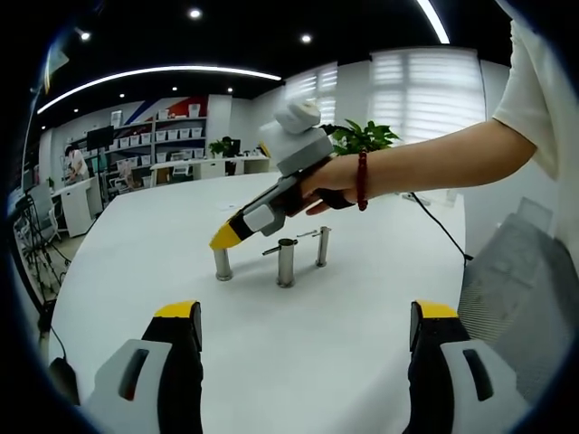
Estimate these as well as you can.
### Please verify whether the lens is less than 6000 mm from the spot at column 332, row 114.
Yep.

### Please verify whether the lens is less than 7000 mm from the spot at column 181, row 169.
Yep.

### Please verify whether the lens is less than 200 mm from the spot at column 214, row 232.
Nope.

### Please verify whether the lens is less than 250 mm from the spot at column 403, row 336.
Yep.

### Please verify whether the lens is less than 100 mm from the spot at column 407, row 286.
Nope.

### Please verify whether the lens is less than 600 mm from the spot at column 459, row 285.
Yep.

